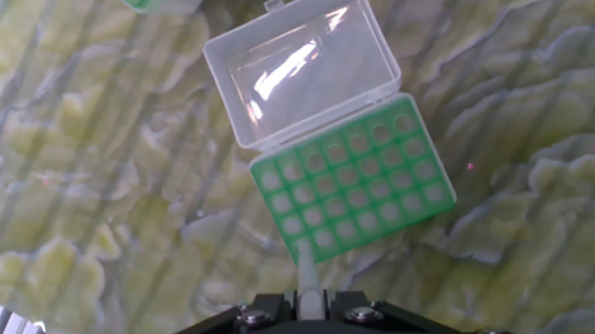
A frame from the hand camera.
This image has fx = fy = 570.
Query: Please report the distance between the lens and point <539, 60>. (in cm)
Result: 49.4 centimeters
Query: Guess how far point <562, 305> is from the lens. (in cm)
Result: 54.0 centimeters
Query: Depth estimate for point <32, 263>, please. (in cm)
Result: 58.6 centimeters
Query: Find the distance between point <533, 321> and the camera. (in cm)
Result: 54.7 centimeters
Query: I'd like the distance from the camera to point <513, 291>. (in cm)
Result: 54.2 centimeters
